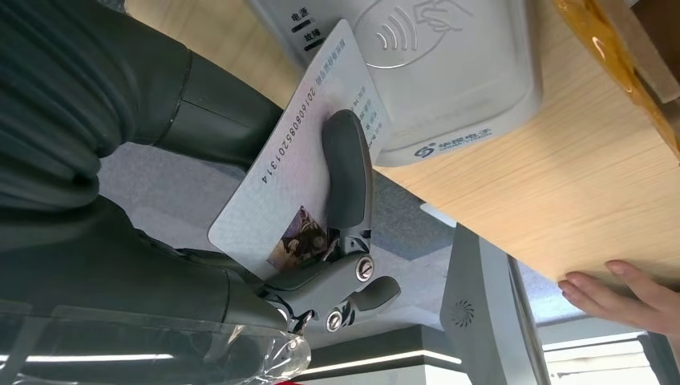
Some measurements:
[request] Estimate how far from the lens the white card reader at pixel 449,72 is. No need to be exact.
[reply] 13 cm
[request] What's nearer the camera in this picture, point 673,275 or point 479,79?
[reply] point 479,79
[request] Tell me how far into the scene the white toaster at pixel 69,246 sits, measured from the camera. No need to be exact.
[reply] not in view
